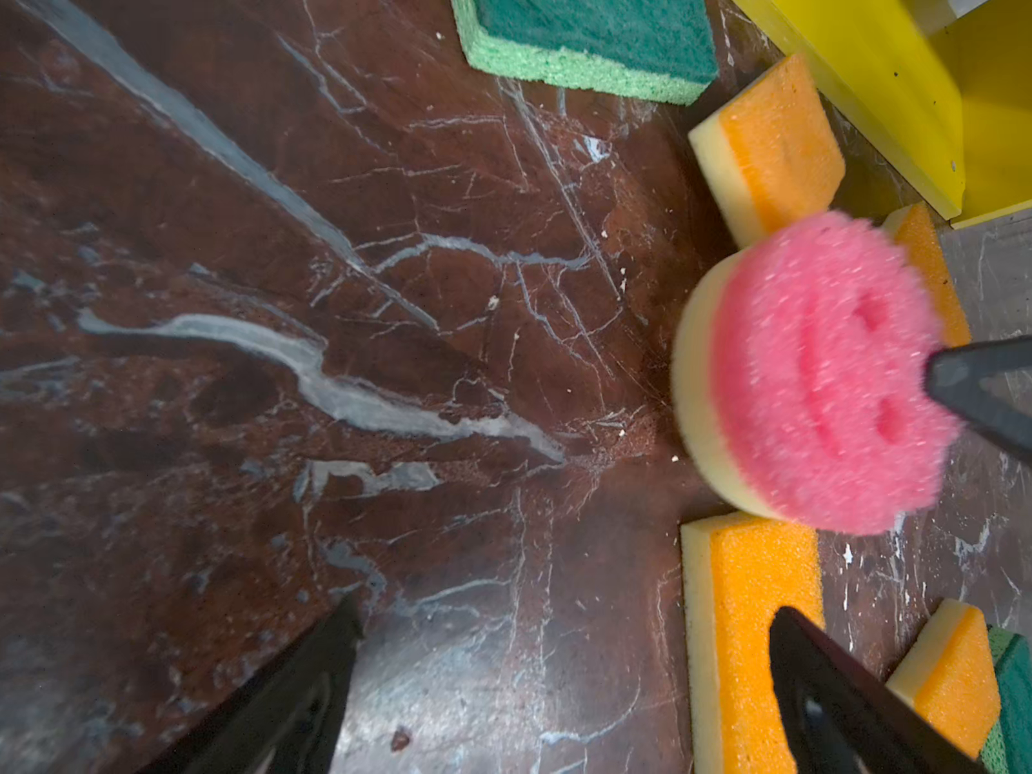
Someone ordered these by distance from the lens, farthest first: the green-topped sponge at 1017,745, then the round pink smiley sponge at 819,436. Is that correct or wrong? correct
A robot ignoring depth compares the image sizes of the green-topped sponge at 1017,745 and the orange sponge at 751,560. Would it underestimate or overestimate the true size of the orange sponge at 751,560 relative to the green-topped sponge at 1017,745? overestimate
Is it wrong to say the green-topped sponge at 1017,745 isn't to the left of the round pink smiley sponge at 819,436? no
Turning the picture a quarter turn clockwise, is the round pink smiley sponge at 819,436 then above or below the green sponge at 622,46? below
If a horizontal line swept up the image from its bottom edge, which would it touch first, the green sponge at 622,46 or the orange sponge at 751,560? the orange sponge
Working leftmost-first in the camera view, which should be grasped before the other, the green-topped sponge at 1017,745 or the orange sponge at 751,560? the orange sponge
